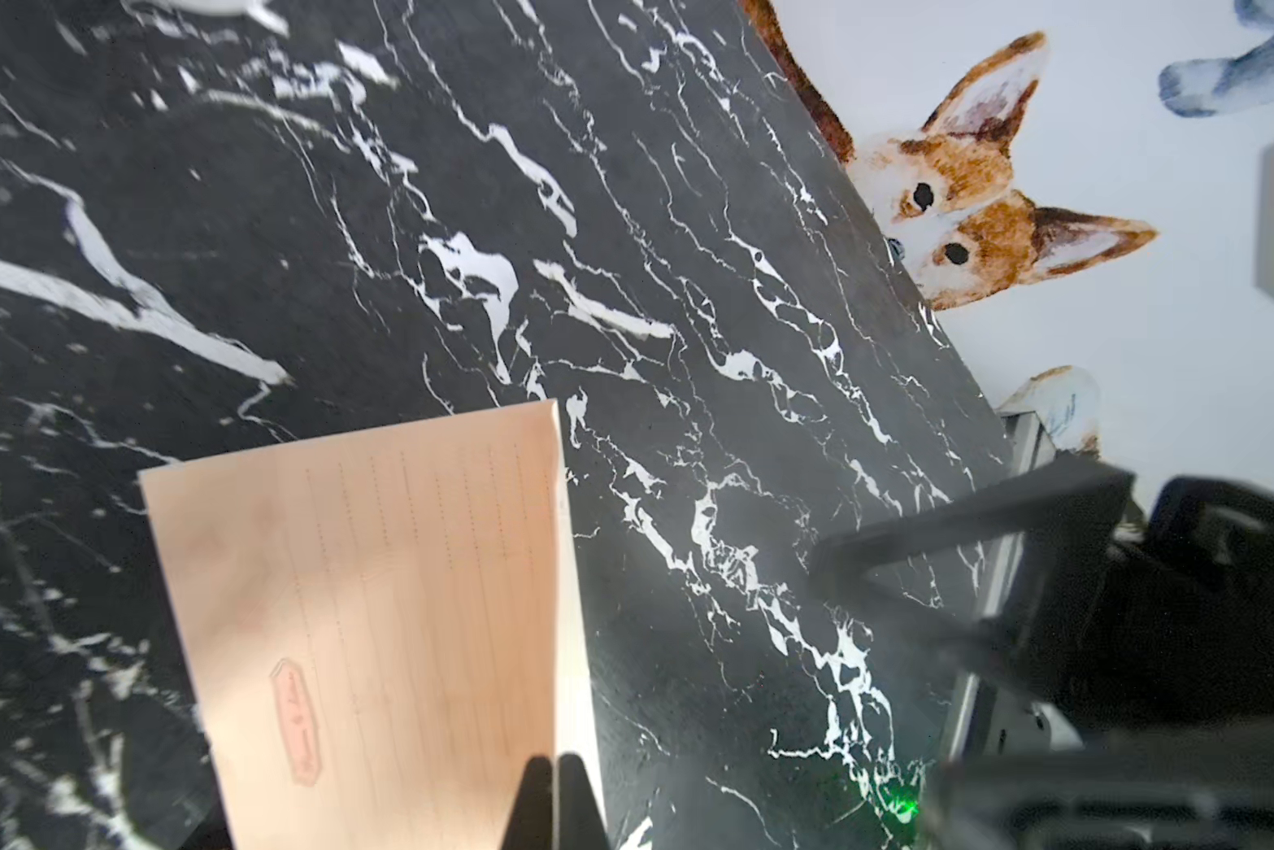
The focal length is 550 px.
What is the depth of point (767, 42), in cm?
35.9
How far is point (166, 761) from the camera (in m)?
0.142
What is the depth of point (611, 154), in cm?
24.9
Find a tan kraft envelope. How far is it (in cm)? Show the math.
Position in the image: (371, 557)
Opposite edges: (204, 722), (584, 652)
Apparent span = √((584 − 204)² + (722 − 652)²) = 386 px
Physical span ≈ 12.0 cm
Depth = focal length × physical span ÷ apparent span = 550 × 12.0 ÷ 386 = 17.1 cm
